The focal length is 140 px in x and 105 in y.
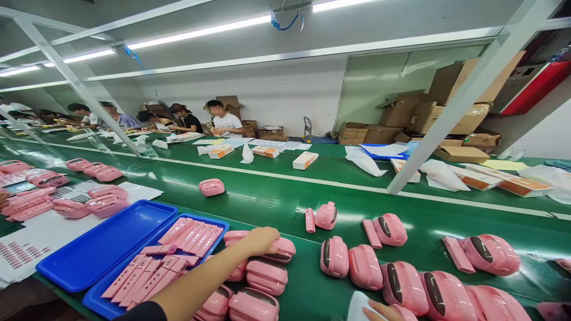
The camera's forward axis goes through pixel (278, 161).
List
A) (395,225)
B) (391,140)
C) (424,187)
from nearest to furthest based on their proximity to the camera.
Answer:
(395,225) < (424,187) < (391,140)

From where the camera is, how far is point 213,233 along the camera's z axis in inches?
21.22

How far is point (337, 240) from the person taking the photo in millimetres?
420

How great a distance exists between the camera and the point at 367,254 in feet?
1.263

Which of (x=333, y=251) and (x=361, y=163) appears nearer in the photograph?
(x=333, y=251)

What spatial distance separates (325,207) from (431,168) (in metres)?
0.922

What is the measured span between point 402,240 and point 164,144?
205.1cm

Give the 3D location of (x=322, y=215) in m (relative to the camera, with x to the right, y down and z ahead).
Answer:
(0.165, 0.267, 0.521)

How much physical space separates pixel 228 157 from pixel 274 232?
1.034 meters

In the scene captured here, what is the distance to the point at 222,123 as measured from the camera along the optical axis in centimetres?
199.4

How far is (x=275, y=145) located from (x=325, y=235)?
3.532 ft

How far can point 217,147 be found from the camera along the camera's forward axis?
4.108ft

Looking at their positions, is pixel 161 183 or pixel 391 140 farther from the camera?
pixel 391 140

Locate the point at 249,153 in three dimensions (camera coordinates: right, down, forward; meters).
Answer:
(-0.242, -0.080, 1.159)

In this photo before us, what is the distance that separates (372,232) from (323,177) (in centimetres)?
45.9

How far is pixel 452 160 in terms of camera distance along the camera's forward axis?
111.2 centimetres

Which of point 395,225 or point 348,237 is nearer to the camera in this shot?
point 395,225

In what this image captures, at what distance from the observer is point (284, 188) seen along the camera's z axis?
80.9 centimetres

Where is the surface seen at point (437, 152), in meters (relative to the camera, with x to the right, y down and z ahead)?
(1.325, -0.092, 1.158)

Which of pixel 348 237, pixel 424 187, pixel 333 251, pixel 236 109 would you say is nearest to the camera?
pixel 333 251

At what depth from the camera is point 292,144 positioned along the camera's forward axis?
1473mm

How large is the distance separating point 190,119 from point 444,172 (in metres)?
2.889

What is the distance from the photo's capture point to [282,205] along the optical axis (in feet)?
2.227
